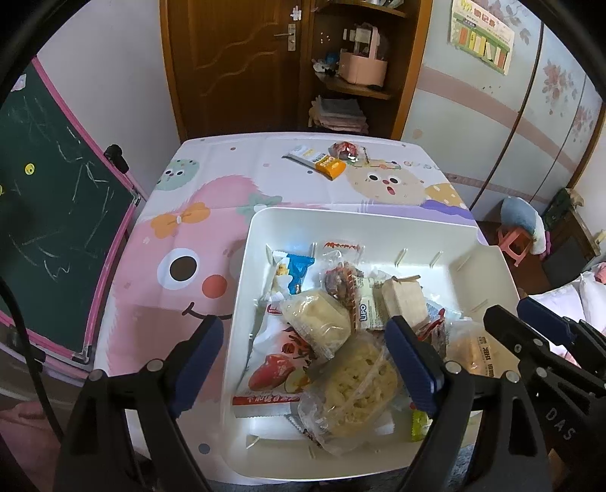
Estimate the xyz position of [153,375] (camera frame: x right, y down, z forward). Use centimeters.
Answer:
(-5.3, 4.3, 6.3)

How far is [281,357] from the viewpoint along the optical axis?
168 mm

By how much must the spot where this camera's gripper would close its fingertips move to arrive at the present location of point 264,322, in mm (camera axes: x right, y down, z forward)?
(-33, 25, 72)

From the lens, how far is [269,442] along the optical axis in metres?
0.174

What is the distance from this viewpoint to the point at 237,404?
5.69 inches

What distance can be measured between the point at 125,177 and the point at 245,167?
0.418m

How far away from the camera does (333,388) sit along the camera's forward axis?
0.561 ft

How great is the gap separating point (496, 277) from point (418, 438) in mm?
217

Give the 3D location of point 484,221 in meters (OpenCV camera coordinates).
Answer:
(1.429, -0.268, 1.385)

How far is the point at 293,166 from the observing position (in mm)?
435

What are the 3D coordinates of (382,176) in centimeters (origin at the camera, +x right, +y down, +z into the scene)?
(16.6, -16.4, 43.6)

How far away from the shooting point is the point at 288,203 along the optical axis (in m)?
0.369

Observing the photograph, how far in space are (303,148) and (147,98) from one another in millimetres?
1143

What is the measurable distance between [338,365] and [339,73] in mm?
1238

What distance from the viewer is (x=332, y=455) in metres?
0.155

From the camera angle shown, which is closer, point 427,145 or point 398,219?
point 398,219

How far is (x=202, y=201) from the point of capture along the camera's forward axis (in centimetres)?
36.8

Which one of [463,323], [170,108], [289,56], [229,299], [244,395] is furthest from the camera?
[170,108]

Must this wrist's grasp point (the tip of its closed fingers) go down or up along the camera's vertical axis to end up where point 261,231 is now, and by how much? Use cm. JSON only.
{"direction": "up", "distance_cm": 6.2}

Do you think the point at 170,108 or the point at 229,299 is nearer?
the point at 229,299

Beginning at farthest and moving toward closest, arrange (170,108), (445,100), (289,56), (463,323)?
1. (170,108)
2. (289,56)
3. (445,100)
4. (463,323)

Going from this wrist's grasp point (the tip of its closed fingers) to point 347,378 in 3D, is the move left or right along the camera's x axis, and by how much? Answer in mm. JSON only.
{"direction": "right", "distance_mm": 39}

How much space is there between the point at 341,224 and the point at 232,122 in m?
1.504

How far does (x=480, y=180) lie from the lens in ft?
3.512

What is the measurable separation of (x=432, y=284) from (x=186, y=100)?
5.497 feet

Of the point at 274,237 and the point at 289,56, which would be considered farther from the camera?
the point at 289,56

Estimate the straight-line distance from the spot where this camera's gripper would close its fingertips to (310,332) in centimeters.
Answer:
5.8
